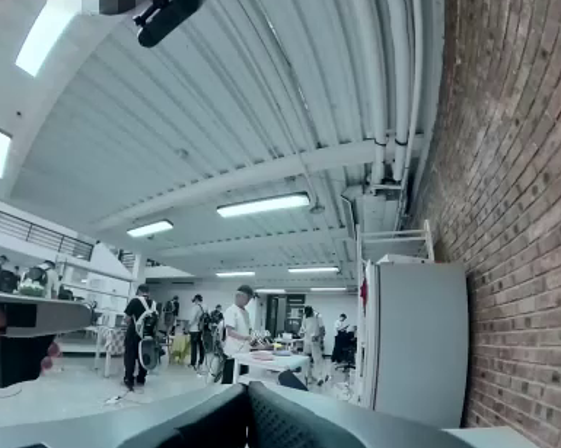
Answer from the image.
Question: So how far away from us is the distant table @ (x=265, y=364) in this picture (centimetres)? No need to be exact.
Answer: 177cm

Question: i need the depth for point (x=188, y=122)
Give it in centimetres. No need to be exact.
Answer: 220cm

Question: Point (x=271, y=319) and point (x=130, y=160): which is further from the camera?
Answer: point (x=271, y=319)

Question: Between point (x=115, y=89) and point (x=140, y=211), which is at greater depth?
Answer: point (x=140, y=211)

Question: Can you tell me whether point (x=229, y=341) or point (x=200, y=175) is closer to the camera?
Answer: point (x=229, y=341)

